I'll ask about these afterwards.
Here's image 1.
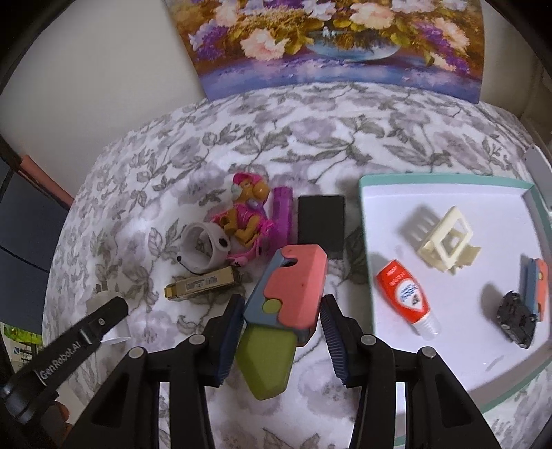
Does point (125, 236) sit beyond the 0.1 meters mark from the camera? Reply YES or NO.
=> YES
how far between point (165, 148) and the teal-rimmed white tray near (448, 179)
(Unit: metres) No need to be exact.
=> 0.45 meters
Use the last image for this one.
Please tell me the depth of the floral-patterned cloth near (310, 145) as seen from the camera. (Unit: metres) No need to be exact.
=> 0.24 meters
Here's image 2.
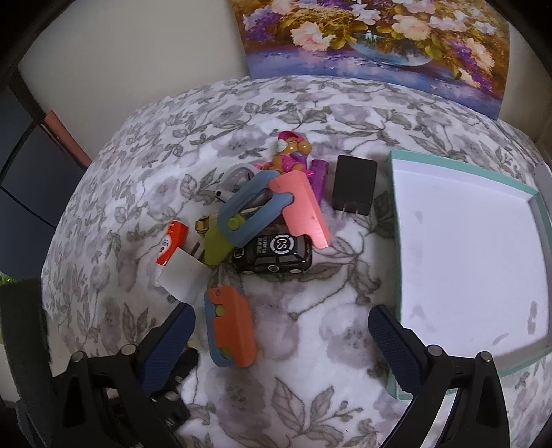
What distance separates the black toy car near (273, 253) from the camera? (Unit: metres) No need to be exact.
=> 0.17 meters
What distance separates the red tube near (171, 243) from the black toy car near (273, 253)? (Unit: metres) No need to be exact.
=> 0.12 meters
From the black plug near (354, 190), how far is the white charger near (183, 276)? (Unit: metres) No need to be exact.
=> 0.18 meters
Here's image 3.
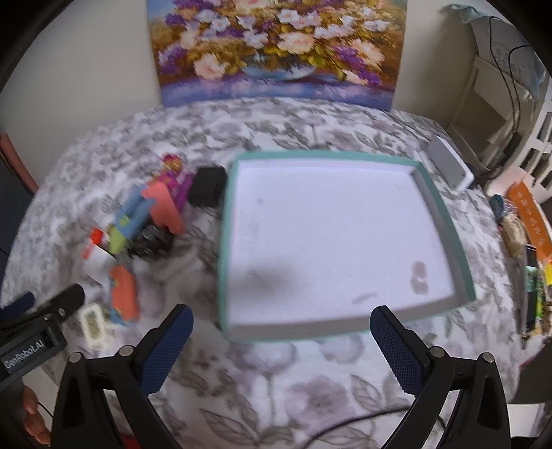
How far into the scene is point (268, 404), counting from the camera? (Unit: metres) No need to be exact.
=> 0.15 meters
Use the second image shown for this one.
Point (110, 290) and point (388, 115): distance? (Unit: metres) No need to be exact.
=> 0.48 meters
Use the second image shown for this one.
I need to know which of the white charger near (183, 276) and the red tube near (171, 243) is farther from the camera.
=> The red tube
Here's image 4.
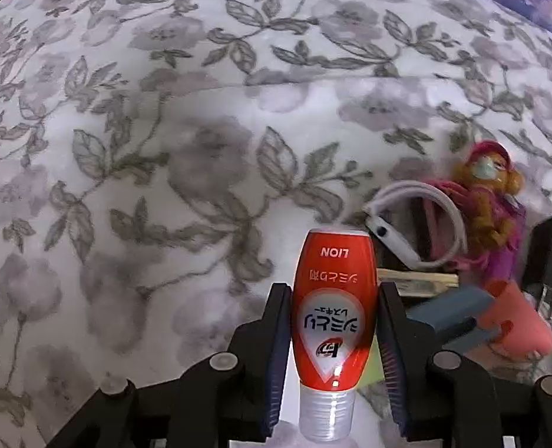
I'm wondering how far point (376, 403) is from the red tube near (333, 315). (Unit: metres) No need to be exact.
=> 0.12 meters
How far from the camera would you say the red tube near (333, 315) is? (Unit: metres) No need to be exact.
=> 0.10 meters
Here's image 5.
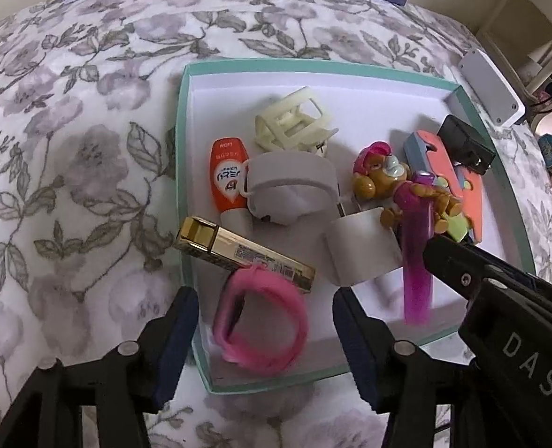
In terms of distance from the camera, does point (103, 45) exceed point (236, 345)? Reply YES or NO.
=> YES
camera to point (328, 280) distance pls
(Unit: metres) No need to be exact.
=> 0.19 meters
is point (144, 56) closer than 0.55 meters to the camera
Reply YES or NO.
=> YES
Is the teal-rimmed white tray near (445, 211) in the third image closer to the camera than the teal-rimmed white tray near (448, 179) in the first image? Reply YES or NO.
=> NO
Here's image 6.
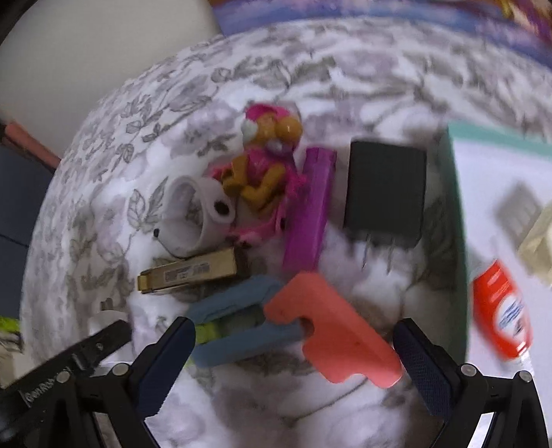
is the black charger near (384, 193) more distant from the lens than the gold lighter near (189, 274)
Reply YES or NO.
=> NO
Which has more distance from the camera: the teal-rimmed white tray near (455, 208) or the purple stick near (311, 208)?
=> The purple stick
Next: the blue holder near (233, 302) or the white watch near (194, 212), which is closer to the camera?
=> The blue holder
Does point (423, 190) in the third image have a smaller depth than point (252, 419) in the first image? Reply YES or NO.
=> NO
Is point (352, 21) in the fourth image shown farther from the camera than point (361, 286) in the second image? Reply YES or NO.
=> YES
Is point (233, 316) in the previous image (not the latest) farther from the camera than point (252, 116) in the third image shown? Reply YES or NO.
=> NO
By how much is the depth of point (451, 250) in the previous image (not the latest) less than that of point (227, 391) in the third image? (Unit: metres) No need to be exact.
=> 0.04 meters
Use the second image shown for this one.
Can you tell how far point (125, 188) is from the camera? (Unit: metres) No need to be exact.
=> 0.30 meters
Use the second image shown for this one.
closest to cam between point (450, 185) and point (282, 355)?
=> Point (282, 355)
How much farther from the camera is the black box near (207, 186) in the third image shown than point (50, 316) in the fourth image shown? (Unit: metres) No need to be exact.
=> 0.05 meters
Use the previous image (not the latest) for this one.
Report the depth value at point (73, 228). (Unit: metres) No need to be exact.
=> 0.17 meters
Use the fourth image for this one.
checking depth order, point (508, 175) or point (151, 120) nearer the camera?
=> Point (508, 175)
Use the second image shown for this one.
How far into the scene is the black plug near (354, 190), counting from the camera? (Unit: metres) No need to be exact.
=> 0.18 meters
